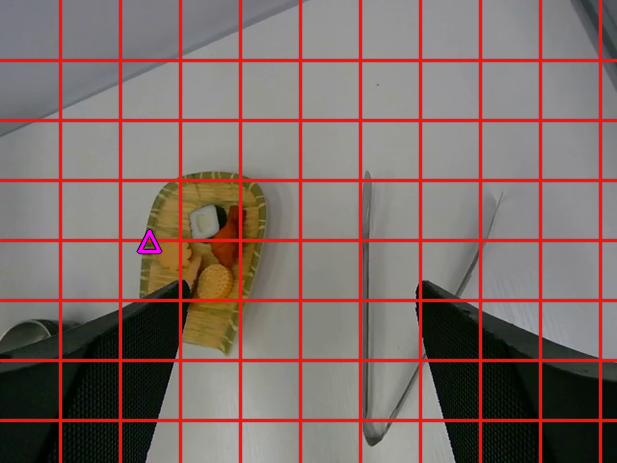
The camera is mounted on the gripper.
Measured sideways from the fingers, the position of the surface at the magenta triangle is 0.198 m to the left.
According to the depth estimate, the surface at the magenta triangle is 0.480 m from the camera.
